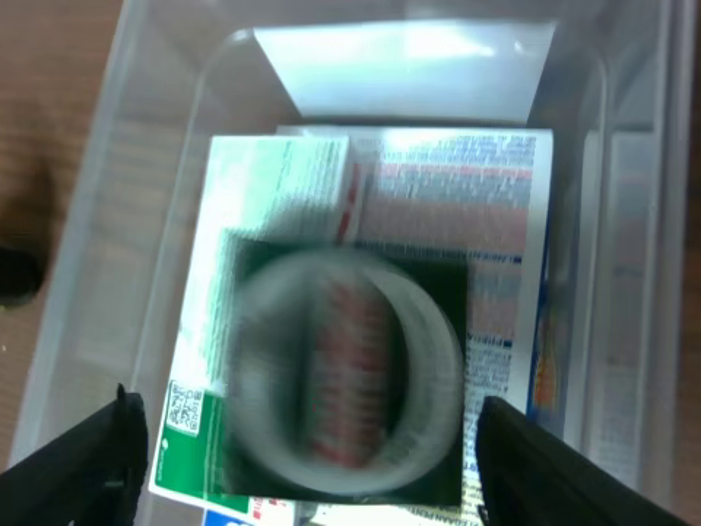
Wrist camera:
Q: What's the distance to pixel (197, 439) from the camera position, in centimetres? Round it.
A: Roughly 14 centimetres.
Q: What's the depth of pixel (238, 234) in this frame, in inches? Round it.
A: Its depth is about 6 inches.
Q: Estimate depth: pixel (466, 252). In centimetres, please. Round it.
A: 15 centimetres from the camera.
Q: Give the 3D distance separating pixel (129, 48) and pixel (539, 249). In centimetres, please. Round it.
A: About 13 centimetres, straight-line.
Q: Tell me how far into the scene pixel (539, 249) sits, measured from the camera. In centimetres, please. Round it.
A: 15 centimetres.
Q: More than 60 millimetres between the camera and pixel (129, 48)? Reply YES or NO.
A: YES
